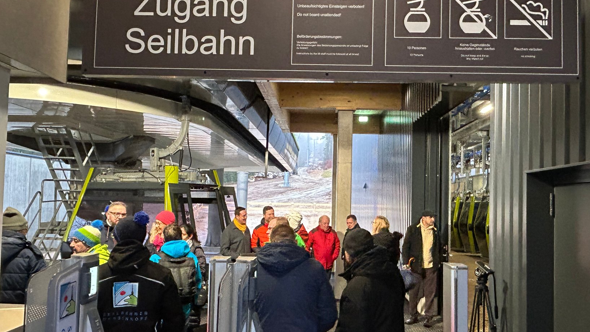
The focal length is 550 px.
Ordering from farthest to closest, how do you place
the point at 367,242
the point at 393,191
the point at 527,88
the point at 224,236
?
1. the point at 393,191
2. the point at 224,236
3. the point at 527,88
4. the point at 367,242

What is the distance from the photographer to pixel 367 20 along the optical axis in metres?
3.01

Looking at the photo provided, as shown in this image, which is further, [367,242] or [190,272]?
[190,272]

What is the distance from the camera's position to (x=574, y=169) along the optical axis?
3778 mm

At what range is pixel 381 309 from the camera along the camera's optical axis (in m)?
3.37

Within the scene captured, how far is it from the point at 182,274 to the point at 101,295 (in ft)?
4.82

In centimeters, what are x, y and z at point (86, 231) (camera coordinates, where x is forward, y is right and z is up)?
(449, -169, -53)

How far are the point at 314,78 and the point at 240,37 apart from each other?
0.47 m

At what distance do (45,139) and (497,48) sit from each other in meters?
13.3

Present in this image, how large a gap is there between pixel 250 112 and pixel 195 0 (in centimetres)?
902

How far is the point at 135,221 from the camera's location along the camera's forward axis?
330 cm

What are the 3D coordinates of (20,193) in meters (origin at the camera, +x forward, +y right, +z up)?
(22.40, -11.12, -1.10)

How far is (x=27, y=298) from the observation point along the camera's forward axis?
254cm

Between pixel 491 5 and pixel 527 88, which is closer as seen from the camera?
pixel 491 5

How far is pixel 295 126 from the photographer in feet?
44.6

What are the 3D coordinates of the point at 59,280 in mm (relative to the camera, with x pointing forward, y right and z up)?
(2646, -1123, -548)

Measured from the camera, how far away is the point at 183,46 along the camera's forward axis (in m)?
3.03

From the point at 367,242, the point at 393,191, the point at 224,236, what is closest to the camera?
the point at 367,242

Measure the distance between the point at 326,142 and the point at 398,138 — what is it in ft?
115

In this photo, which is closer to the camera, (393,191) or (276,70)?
(276,70)

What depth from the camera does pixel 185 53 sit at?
3.03 meters

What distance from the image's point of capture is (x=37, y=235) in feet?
37.9

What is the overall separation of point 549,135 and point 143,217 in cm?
286
